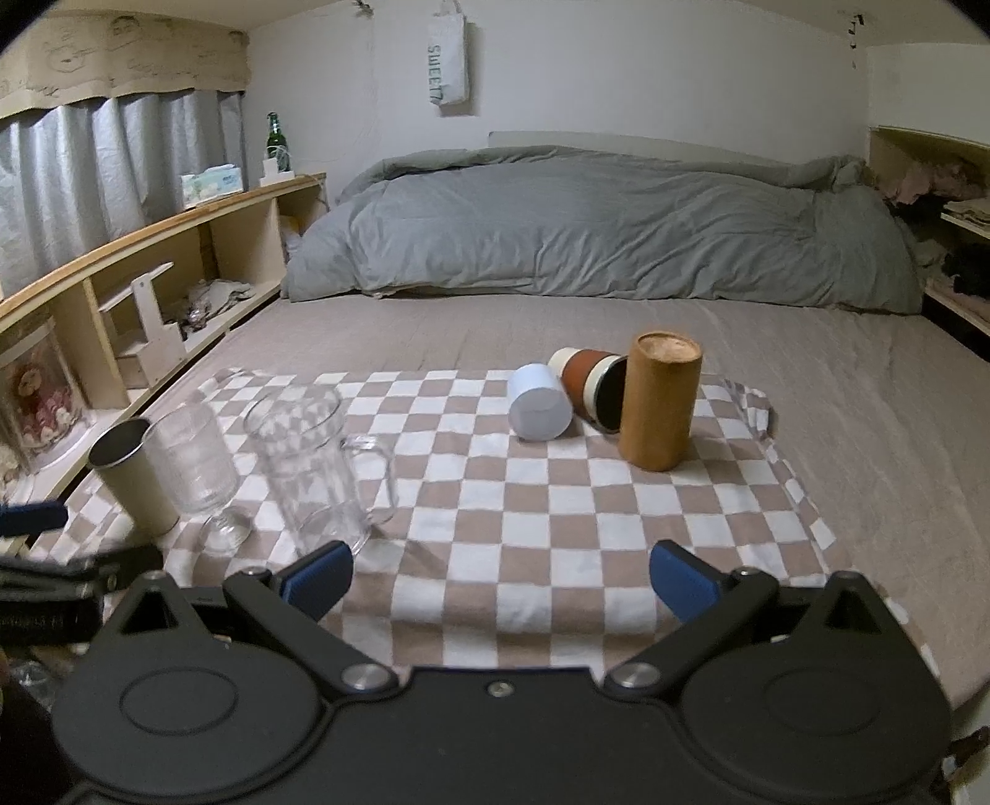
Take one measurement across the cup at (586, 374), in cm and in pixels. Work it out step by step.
Actual span ≈ 7.3 cm
Opposite edges: (581, 417), (590, 349)
Span in pixels = sqrt((590 - 581)^2 + (417 - 349)^2) = 69 px
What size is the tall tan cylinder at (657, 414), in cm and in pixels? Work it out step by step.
Actual span ≈ 13.4 cm
Opposite edges: (649, 471), (669, 332)
Span in pixels = sqrt((669 - 649)^2 + (471 - 332)^2) = 140 px
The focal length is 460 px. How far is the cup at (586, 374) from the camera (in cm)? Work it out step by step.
Depth = focal length * actual span / span in pixels = 460 * 7.3 / 69 = 48.7 cm
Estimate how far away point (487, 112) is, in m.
1.19
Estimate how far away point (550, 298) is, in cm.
108.6
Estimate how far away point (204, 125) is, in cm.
96.3
